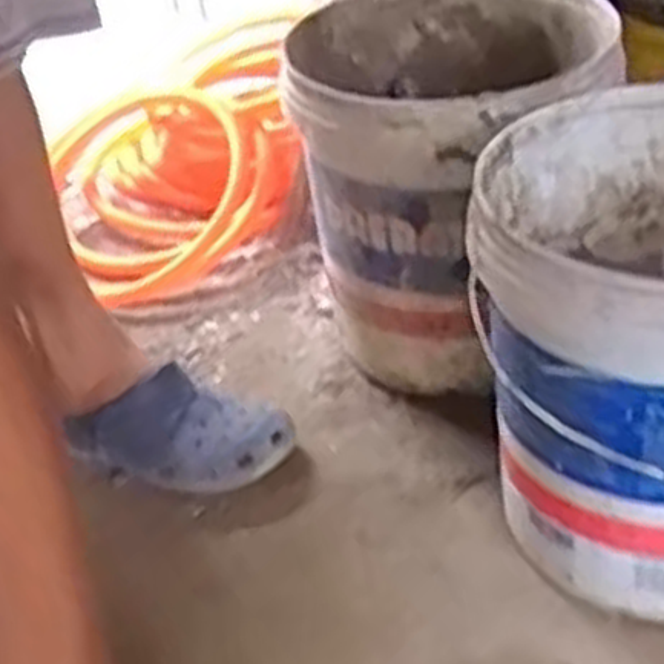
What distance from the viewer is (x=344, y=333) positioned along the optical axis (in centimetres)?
127.9

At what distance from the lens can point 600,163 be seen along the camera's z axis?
3.279 feet

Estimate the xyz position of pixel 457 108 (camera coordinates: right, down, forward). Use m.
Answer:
(0.102, -0.180, 0.975)

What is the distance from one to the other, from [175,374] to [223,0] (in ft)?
3.643

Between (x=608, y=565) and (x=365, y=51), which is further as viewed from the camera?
(x=365, y=51)

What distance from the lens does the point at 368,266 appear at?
112.7 centimetres

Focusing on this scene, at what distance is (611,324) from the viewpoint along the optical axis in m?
0.763

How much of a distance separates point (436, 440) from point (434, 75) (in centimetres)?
39.2

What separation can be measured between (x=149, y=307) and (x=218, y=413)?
0.368 m

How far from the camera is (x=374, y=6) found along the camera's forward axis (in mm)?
1237

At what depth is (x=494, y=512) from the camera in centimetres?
107.7

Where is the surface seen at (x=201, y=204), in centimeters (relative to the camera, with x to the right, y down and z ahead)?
(-17.4, -16.9, 160.7)

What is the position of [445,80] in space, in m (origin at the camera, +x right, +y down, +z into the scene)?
(0.118, -0.261, 1.260)

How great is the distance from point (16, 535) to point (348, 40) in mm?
931

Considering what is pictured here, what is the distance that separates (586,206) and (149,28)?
57.26 inches

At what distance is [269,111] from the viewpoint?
1.527 m

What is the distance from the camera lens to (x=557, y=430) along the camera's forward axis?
83.1 cm

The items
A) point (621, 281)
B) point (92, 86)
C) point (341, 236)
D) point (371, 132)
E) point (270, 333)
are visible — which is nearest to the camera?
point (621, 281)

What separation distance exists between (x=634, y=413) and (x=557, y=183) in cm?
25.4

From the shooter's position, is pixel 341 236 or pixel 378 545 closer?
pixel 378 545

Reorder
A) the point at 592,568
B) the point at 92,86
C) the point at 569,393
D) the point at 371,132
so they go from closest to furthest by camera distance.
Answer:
the point at 569,393, the point at 592,568, the point at 371,132, the point at 92,86

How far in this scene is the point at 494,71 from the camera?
1.263m

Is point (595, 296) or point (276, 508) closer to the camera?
point (595, 296)
